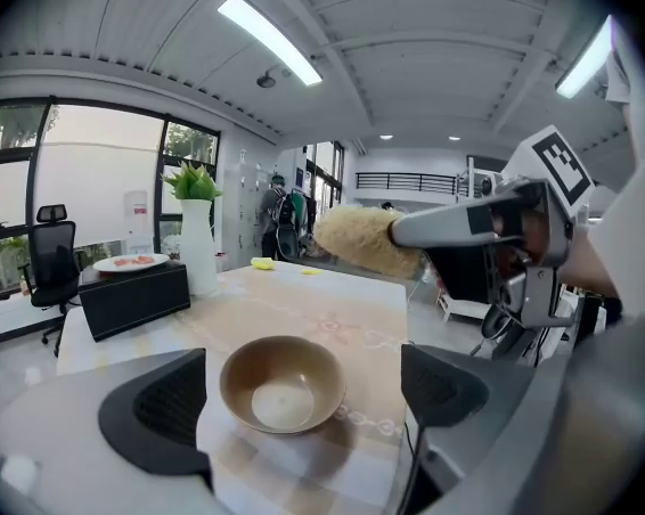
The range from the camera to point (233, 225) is 238 cm.
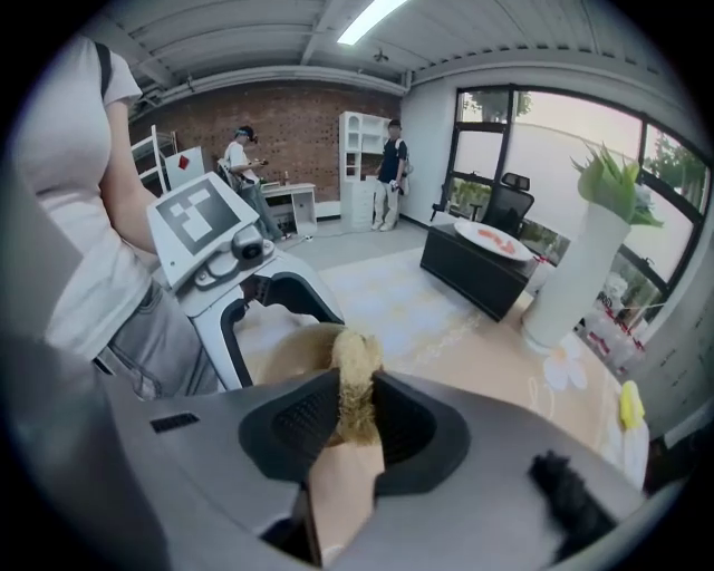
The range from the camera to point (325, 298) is 18 cm.
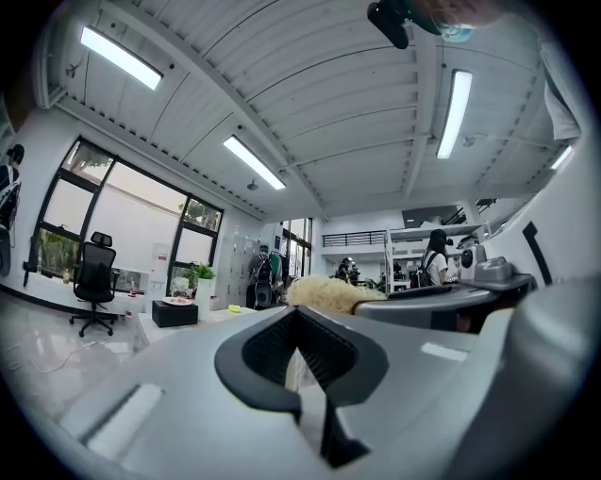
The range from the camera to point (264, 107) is 128 cm.
